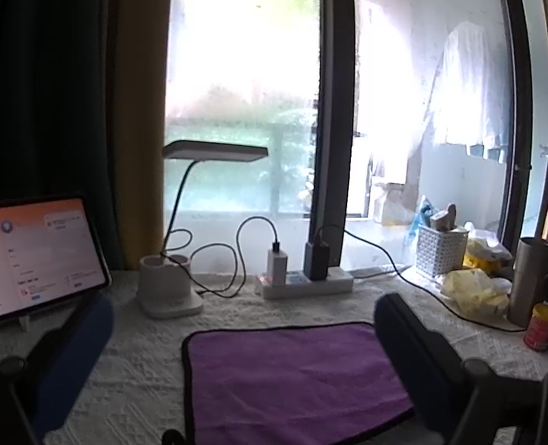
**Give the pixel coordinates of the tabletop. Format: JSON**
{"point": [111, 431]}

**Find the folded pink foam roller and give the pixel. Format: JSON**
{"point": null}

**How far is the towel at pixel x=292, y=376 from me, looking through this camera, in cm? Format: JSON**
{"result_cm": 38.7}

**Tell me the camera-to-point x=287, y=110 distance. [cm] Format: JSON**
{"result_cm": 77.8}

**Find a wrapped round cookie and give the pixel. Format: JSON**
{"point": null}

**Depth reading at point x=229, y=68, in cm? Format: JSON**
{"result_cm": 71.0}

